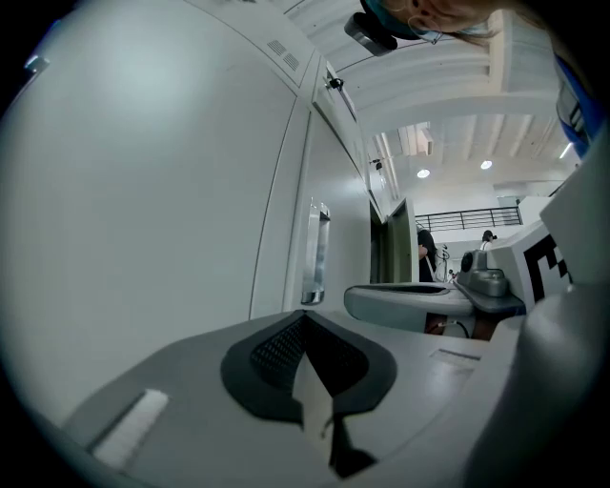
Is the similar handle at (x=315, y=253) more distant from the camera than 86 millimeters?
yes
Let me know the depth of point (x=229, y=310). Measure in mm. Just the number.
80
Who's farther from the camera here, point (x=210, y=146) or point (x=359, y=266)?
point (x=359, y=266)
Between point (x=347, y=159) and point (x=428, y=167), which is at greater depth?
point (x=428, y=167)
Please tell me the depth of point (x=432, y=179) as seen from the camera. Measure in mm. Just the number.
4469
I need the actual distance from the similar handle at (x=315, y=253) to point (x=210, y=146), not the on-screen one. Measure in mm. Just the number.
132
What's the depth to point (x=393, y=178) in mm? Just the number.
4927
